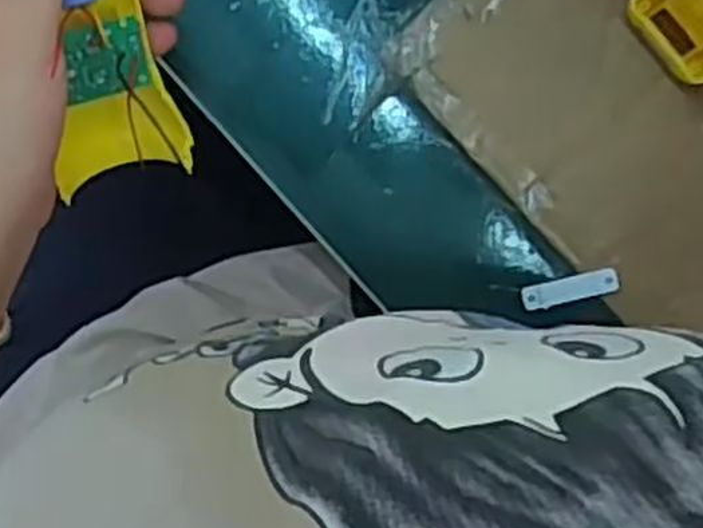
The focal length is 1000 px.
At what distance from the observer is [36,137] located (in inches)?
11.45

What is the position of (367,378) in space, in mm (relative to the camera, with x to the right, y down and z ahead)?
(4, 28, 251)

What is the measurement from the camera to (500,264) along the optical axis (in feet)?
1.383

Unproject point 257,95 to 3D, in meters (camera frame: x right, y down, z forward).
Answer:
(-0.039, -0.070, 0.413)

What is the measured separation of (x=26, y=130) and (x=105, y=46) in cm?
5.3

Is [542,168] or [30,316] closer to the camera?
[542,168]

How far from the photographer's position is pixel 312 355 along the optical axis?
260 millimetres

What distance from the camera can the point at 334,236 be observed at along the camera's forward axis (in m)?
0.418

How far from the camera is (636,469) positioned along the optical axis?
0.750 ft

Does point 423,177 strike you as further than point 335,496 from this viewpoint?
Yes

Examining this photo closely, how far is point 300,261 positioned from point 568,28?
0.527 feet

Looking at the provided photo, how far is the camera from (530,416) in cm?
24.6

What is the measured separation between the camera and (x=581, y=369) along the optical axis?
260 millimetres

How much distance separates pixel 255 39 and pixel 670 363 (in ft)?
0.722

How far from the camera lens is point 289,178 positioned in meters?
0.416

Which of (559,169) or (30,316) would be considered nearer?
(559,169)

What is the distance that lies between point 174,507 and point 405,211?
22.7 centimetres

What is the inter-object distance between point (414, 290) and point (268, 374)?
17.9cm

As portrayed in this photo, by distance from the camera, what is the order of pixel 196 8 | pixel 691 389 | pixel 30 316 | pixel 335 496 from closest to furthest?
pixel 335 496
pixel 691 389
pixel 196 8
pixel 30 316

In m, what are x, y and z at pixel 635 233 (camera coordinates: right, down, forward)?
(0.113, -0.012, 0.425)

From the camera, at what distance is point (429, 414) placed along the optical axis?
23.9 cm

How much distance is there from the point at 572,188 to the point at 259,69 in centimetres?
13.6

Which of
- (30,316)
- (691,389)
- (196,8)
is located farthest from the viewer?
(30,316)
